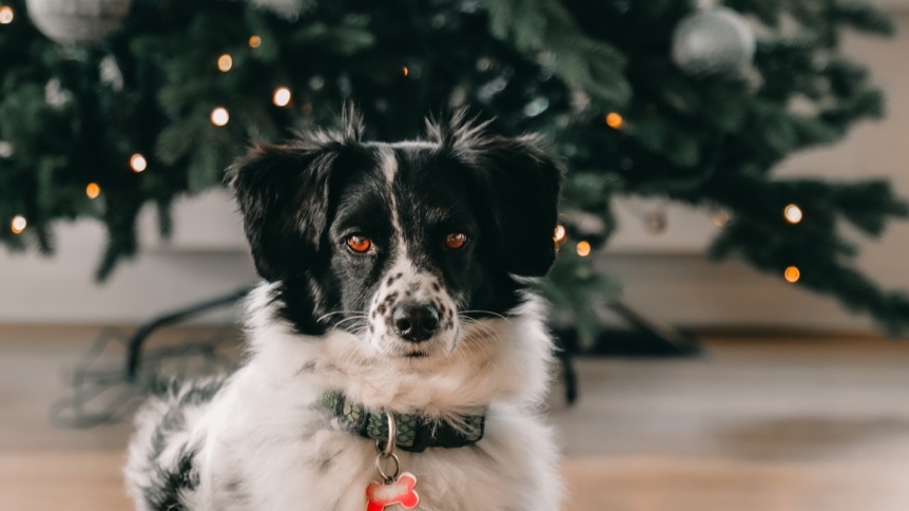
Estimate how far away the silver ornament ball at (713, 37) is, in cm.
291.4
